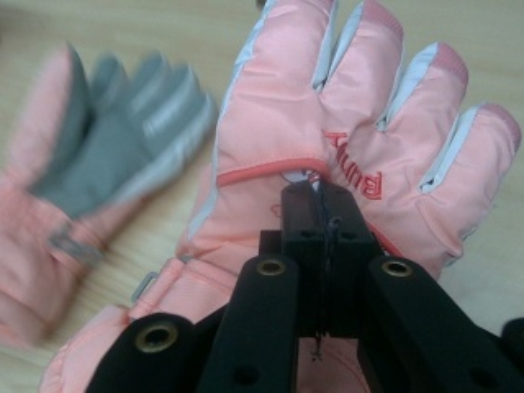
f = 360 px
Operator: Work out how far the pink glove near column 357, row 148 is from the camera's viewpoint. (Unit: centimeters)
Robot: 12.5
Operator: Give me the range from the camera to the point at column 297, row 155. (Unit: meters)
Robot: 0.114
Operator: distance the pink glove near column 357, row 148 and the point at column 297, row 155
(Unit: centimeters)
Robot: 2.5
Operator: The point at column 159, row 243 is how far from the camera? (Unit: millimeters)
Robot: 223
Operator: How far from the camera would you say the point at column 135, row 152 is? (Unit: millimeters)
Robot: 230
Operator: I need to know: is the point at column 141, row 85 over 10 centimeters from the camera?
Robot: Yes.
